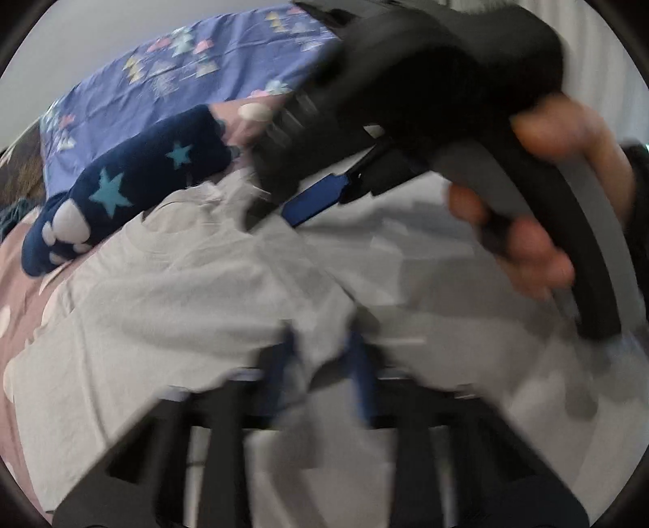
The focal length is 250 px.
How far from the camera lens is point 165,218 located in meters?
0.179

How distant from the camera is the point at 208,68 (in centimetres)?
61.6

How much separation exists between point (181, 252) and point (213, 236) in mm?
27

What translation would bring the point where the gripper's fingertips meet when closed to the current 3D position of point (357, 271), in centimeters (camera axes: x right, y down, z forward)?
(2.0, -3.0, 1.4)

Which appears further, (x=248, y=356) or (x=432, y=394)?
(x=248, y=356)

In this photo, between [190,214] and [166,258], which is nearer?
[166,258]

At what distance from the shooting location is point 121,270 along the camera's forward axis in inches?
6.12

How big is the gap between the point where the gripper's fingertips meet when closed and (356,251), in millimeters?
53

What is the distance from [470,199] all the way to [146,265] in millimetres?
206

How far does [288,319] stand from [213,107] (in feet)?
1.932

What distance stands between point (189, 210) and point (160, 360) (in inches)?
4.78

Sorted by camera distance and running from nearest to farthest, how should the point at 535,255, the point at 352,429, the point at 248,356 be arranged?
1. the point at 535,255
2. the point at 352,429
3. the point at 248,356

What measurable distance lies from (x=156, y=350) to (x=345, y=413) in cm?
11.1

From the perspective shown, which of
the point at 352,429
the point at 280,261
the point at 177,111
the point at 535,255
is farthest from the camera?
the point at 177,111

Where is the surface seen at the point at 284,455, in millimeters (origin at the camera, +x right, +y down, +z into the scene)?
(-17, 84, 85)

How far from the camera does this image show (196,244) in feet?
0.538

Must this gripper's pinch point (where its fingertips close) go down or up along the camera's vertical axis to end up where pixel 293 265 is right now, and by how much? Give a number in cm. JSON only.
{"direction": "up", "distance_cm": 3.3}

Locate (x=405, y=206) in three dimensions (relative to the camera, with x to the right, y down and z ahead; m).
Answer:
(0.062, -0.042, 0.175)

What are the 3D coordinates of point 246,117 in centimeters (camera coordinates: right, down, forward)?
(-15.7, -30.2, 43.6)

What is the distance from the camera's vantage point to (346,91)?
0.170 feet

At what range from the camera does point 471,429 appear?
2.06 inches

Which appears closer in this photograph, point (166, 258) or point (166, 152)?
point (166, 258)

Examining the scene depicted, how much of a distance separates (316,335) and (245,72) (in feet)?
3.170

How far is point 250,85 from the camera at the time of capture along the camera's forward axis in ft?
2.322

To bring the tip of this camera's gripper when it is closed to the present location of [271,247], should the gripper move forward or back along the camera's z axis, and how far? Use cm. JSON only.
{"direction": "forward", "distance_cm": 2.9}

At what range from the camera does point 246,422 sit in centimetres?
6.2

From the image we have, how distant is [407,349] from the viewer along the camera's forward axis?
113 mm
